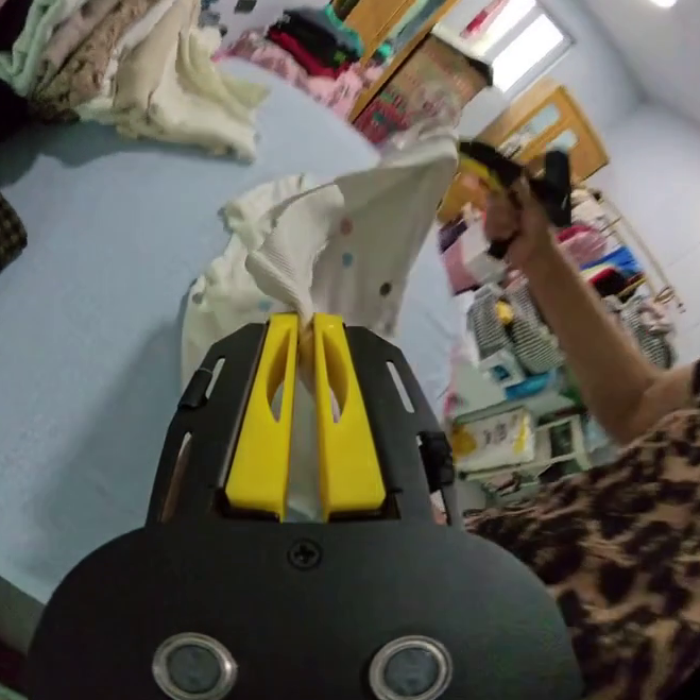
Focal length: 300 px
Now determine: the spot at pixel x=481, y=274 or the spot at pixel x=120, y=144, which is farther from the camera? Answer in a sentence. Looking at the spot at pixel x=481, y=274 and the spot at pixel x=120, y=144, the one further back is the spot at pixel x=481, y=274.
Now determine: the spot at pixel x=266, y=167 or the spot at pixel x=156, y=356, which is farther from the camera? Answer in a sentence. Looking at the spot at pixel x=266, y=167 and the spot at pixel x=156, y=356, the one further back is the spot at pixel x=266, y=167.
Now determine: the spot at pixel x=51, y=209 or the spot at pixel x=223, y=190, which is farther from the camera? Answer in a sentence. Looking at the spot at pixel x=51, y=209 and the spot at pixel x=223, y=190, the one further back is the spot at pixel x=223, y=190.
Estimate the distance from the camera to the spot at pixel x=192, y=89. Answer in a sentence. The spot at pixel x=192, y=89 lies at roughly 40.0 cm from the camera.
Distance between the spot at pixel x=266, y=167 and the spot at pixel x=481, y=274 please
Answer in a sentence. From the spot at pixel x=266, y=167 to the spot at pixel x=481, y=274 it is 243.4 cm.
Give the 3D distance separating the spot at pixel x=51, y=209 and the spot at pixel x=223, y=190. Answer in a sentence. Taking depth into account, the spot at pixel x=51, y=209 and the spot at pixel x=223, y=190 are 29.9 cm apart.
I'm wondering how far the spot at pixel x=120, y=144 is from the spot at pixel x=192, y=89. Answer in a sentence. The straight-line distance between the spot at pixel x=192, y=89 and the spot at pixel x=120, y=144 is 19.7 cm.
